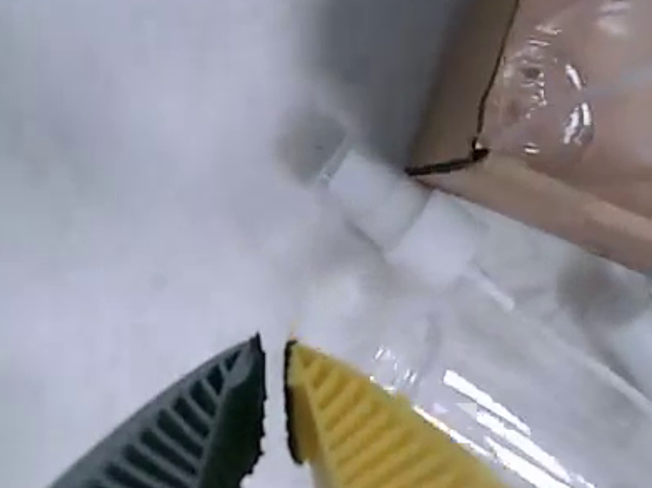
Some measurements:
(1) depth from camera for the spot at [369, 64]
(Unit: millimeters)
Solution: ~186 millimeters.
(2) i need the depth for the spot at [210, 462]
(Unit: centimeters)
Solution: ~10.0 centimeters.
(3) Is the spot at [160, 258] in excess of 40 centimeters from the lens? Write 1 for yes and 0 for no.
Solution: 0
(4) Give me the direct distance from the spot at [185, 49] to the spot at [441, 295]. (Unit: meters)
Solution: ~0.088 meters.
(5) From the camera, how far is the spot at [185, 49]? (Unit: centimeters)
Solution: ~17.9 centimeters.
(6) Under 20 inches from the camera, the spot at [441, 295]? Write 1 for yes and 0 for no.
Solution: 1
